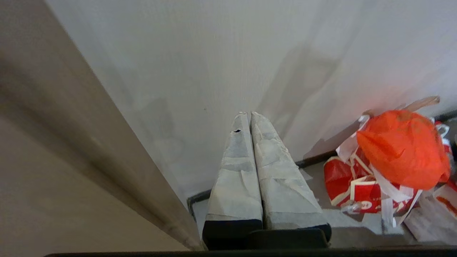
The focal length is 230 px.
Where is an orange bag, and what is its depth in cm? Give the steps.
Position in the image: (398, 140)
Opposite edges: (385, 112), (423, 189)
Size in the image = √((423 − 385)² + (189 − 112)²) = 86 px
True size ≈ 19.5 cm
Distance from the camera = focal length × true size / size in the image = 230 × 19.5 / 86 = 52.2 cm
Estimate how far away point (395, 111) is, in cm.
58.2
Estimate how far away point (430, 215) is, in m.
0.676
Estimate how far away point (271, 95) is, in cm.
43.8
